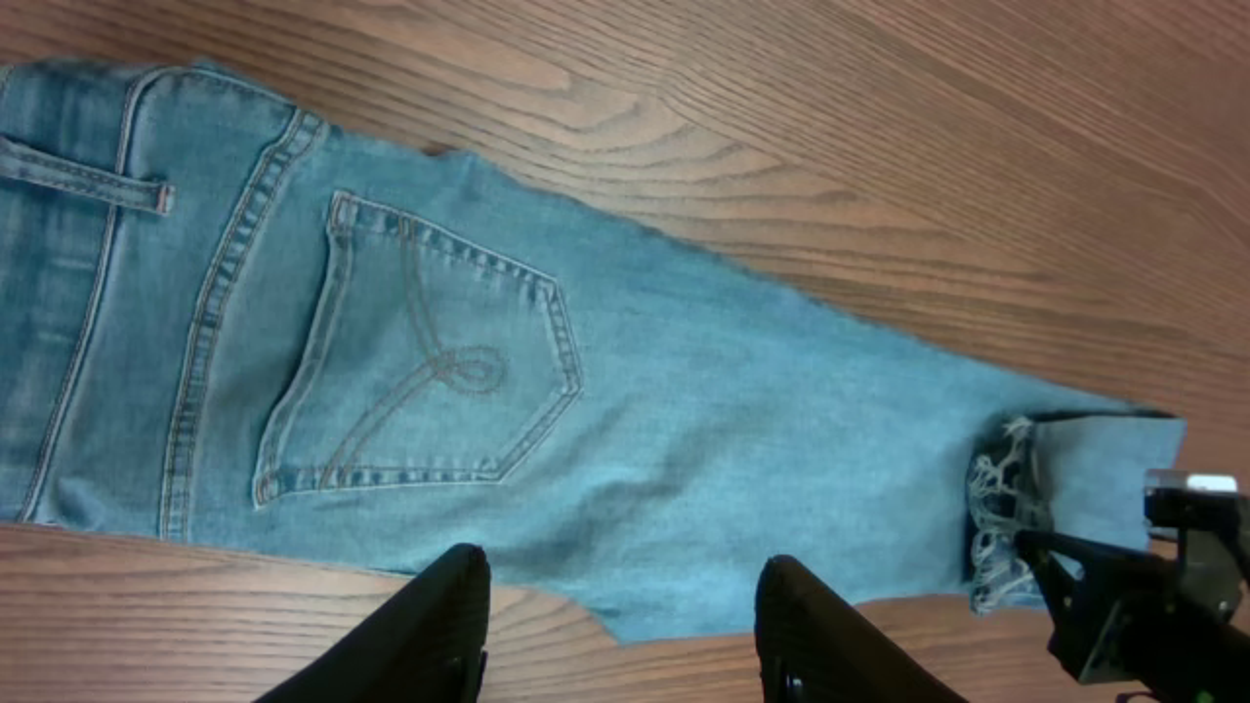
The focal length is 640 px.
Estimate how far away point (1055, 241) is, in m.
0.448
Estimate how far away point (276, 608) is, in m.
0.331
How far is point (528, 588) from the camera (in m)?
0.378
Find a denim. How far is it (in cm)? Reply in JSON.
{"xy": [362, 360], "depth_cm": 29.2}
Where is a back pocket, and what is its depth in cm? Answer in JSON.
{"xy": [436, 383], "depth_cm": 31.1}
